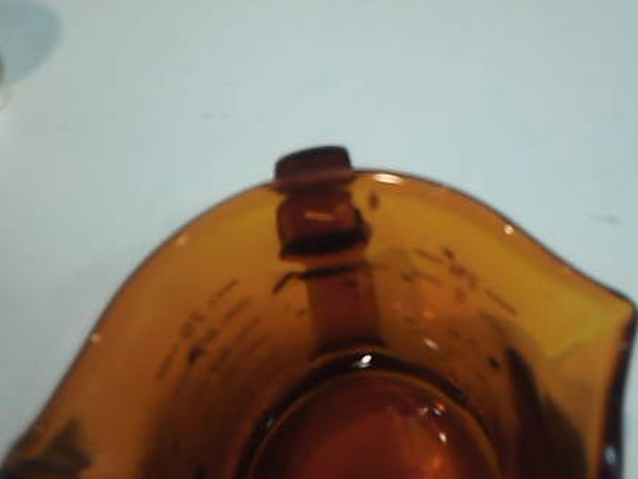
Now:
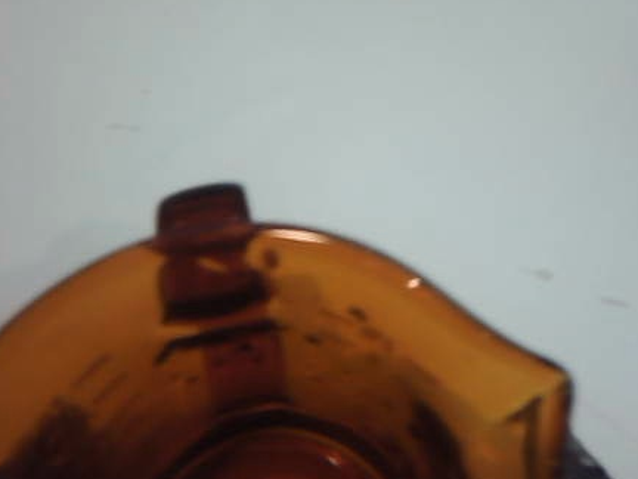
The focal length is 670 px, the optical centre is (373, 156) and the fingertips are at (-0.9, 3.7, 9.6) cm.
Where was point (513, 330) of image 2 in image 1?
[584, 269]
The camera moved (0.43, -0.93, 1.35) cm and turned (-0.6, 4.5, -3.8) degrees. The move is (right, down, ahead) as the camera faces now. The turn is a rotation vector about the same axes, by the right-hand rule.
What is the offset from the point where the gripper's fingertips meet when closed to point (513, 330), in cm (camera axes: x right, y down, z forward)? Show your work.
In image 1: (584, 269)
Lens distortion: small
Corrected for the turn = (584, 269) rotated by (0.6, -4.5, 3.8) degrees = (520, 271)
Parallax in y = 271 - 330 = -59 px
Pixels from centre = 271 - 156 = 115 px
Depth = (focal length * move down - pixels from centre * move ahead) / parallax = (670 * (-0.93) - 115 * 1.35) / (-59) = (-623.1 - 155.25) / (-59) = -778.35 / (-59) = 13.2 cm
Right of the camera = (x - centre x) * depth / focal length = (513 - 373) * 13.2 / 670 = 2.8 cm
Down from the camera = (y - centre y) * depth / focal length = (330 - 156) * 13.2 / 670 = 3.4 cm
Offset = (right, down, depth) - fingertips = (2.8, 3.4, 13.2) - (-0.9, 3.7, 9.6) = (3.7, -0.3, 3.6) cm
Between the fingers? no
